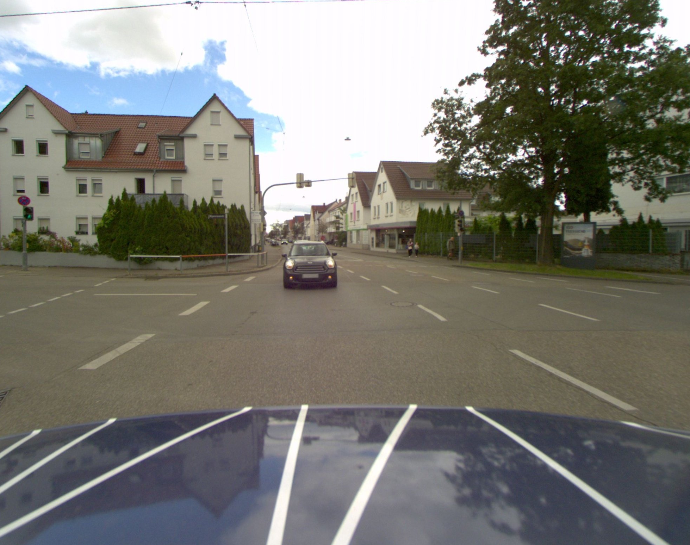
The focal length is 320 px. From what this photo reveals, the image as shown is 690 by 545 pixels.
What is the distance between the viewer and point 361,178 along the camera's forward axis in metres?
51.9

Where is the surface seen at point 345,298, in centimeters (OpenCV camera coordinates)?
(-7, 72, 931)

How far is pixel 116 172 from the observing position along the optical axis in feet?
72.9

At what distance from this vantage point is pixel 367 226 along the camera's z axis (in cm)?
4925

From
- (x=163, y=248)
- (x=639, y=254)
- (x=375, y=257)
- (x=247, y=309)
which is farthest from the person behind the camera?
(x=375, y=257)

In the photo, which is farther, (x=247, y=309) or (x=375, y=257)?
(x=375, y=257)

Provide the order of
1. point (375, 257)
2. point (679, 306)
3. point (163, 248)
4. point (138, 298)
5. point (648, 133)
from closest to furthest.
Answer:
1. point (138, 298)
2. point (679, 306)
3. point (163, 248)
4. point (648, 133)
5. point (375, 257)

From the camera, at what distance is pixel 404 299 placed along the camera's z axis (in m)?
9.21

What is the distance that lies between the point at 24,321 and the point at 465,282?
44.9ft

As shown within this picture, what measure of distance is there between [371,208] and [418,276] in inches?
1396

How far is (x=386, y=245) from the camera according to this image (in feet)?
133

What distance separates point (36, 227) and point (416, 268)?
2716 cm

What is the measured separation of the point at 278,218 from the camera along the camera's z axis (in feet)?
218

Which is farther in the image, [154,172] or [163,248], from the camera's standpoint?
[154,172]

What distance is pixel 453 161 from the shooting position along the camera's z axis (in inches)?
672

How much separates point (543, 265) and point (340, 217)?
55.6 m

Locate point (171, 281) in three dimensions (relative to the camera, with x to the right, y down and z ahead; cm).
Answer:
(-721, 39, 1250)

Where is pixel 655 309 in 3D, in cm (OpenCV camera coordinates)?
(763, 87, 920)

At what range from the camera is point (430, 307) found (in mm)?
8218

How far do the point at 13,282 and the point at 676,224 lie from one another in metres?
36.1

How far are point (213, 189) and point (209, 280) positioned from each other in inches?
523

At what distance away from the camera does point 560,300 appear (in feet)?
32.8

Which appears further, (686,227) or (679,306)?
(686,227)
